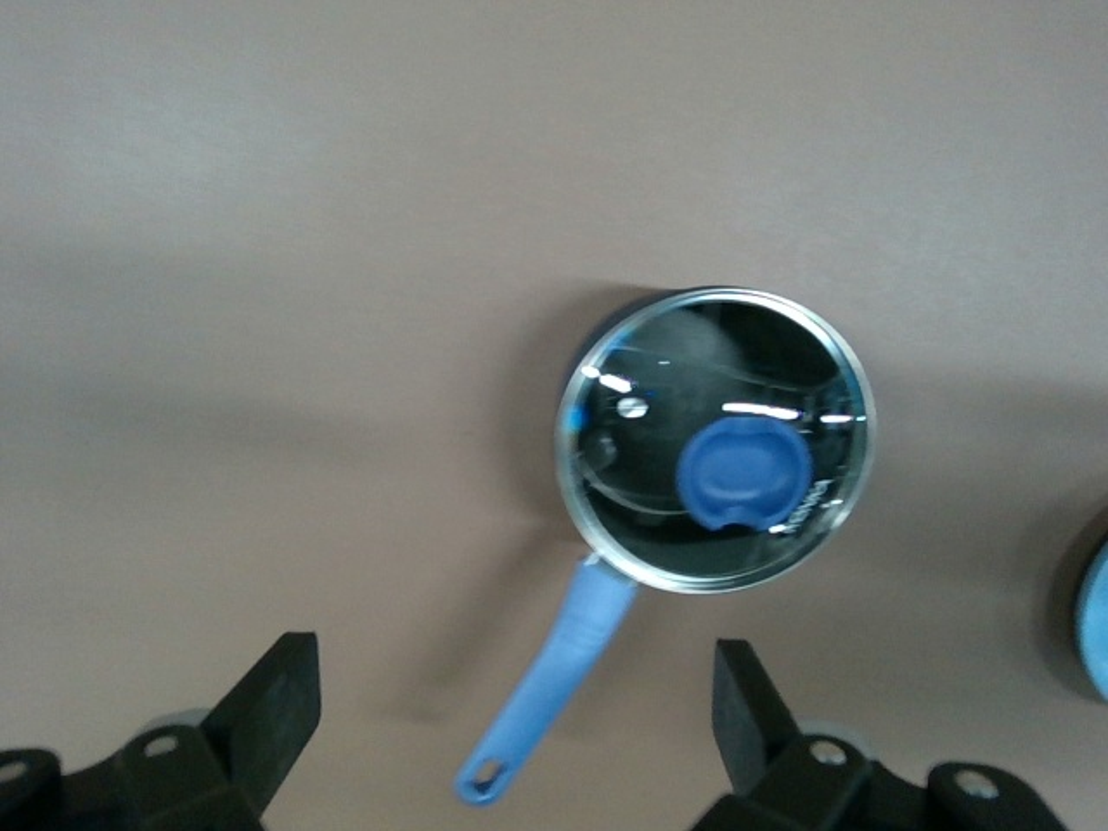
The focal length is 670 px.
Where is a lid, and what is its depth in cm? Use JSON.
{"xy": [714, 440], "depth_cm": 31.2}
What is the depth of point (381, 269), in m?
0.417
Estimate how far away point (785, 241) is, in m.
0.423
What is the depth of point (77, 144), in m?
0.393
